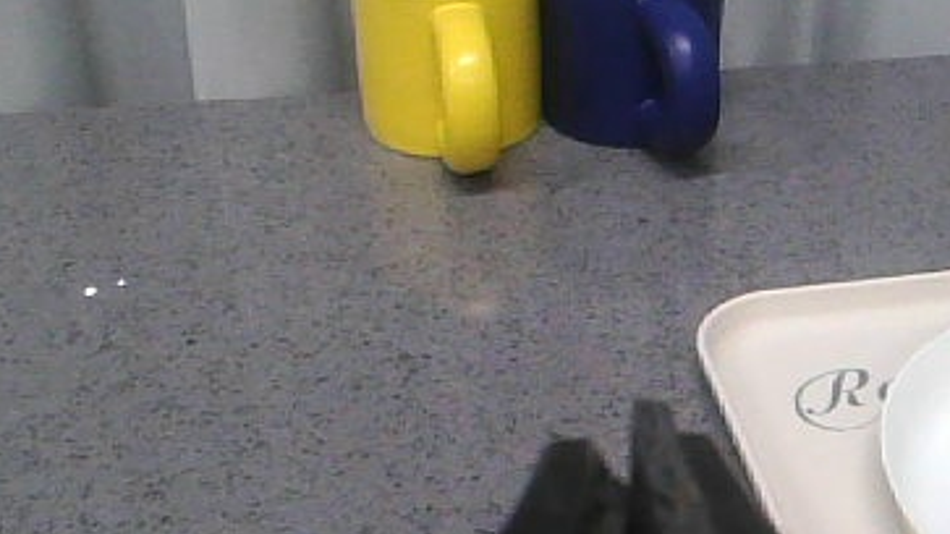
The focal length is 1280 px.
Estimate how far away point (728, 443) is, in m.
0.416
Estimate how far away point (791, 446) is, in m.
0.416
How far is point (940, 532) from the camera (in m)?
0.376
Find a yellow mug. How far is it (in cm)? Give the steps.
Pixel: (443, 6)
Edges: (358, 57), (536, 54)
Size in the image = √((536 − 358)² + (57 − 54)²) = 178 px
Actual size ≈ 8.3 cm
Distance from the camera = focal length × actual size / size in the image = 1280 × 8.3 / 178 = 59.7 cm
